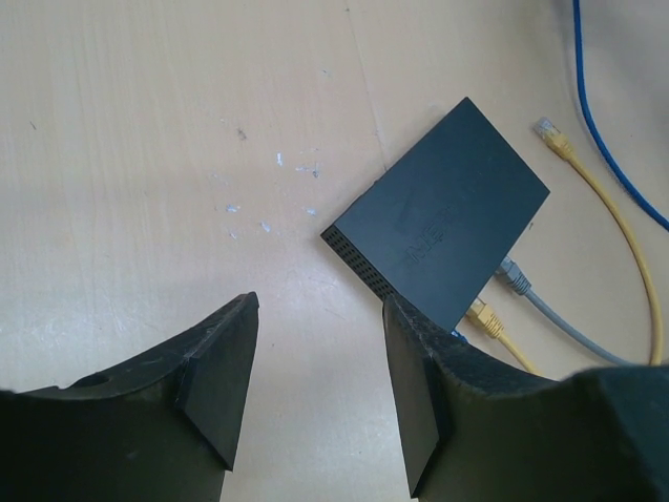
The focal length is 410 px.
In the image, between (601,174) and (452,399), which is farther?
(601,174)

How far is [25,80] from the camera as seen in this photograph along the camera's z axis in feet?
0.744

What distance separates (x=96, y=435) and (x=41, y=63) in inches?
10.19

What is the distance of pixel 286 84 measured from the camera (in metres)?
0.285

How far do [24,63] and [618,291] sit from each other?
1.487 feet

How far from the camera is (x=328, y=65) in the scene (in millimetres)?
302

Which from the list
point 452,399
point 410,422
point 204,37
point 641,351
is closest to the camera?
point 452,399

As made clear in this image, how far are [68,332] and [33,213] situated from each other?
0.065 metres

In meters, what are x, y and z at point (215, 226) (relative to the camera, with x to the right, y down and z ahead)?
(-0.070, -0.014, 0.242)

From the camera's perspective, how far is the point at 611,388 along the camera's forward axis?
34 millimetres

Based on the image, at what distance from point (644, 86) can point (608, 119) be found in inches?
3.55

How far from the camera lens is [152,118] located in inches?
9.69

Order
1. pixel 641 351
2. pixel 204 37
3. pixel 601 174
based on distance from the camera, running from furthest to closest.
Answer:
1. pixel 601 174
2. pixel 641 351
3. pixel 204 37

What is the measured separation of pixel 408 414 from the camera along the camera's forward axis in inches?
4.25

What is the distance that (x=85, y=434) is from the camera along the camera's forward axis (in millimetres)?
51

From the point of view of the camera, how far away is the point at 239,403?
0.420 feet

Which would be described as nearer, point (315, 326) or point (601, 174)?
point (315, 326)

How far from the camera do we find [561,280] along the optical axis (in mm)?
326

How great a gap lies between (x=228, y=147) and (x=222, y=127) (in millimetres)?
14

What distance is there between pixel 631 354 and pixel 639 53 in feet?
1.139

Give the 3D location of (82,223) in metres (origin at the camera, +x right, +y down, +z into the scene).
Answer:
(-0.134, -0.015, 0.218)

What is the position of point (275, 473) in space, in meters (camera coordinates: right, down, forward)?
(-0.031, 0.119, 0.217)

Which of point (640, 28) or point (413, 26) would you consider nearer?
point (413, 26)
